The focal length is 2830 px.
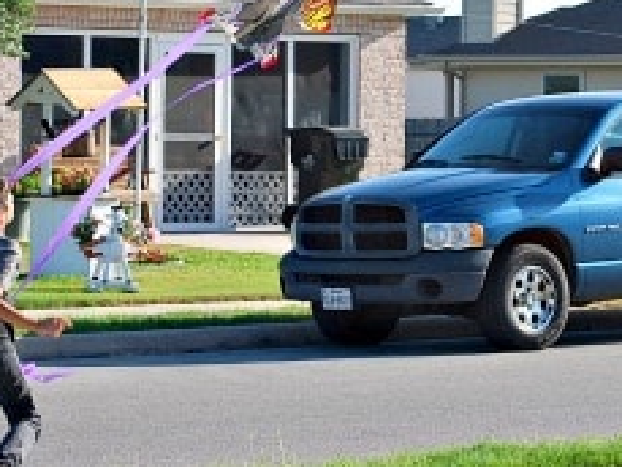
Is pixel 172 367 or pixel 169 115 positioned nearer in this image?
pixel 172 367

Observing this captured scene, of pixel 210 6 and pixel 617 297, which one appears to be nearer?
pixel 617 297

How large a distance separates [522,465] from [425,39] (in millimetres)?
51615

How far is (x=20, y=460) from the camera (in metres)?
12.4

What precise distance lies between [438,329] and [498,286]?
2131mm

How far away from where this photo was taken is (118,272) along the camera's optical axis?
24.7m

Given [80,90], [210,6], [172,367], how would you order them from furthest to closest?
[210,6] → [80,90] → [172,367]

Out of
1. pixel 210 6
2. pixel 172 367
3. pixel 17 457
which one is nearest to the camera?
pixel 17 457

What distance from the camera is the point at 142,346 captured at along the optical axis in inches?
842

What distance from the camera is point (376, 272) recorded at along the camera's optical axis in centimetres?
2122

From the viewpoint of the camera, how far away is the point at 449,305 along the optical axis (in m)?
21.1

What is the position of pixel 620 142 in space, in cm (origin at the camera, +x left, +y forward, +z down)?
(-243, 2218, -71)

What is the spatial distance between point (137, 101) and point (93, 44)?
6.88 metres

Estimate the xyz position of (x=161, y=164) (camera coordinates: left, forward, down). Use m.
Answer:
(1.83, 35.11, -0.85)

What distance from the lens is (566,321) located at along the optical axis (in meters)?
22.6

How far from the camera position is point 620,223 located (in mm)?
21816

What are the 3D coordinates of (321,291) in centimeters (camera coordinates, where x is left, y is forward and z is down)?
(-8, 2149, 44)

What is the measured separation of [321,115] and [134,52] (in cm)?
300

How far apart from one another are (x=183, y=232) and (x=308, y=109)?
2669 millimetres

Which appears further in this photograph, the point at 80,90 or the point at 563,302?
the point at 80,90

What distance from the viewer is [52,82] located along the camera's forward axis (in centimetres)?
2734

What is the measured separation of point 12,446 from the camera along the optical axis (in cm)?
1239

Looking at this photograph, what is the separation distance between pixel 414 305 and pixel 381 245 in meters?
0.59
